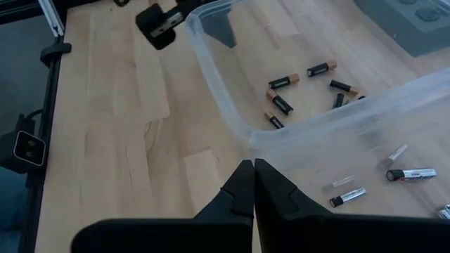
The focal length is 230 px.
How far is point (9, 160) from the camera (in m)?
0.288
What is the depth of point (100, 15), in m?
0.523
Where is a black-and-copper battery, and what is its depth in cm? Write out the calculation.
Position in the image: (275, 98)
Endpoints: (267, 90), (291, 113)
Apparent size = sqrt((291 - 267)**2 + (113 - 90)**2) = 33 px
Real size ~ 5.2 cm
Depth = focal length * real size / apparent size = 230 * 5.2 / 33 = 36.2 cm
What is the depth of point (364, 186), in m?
0.279
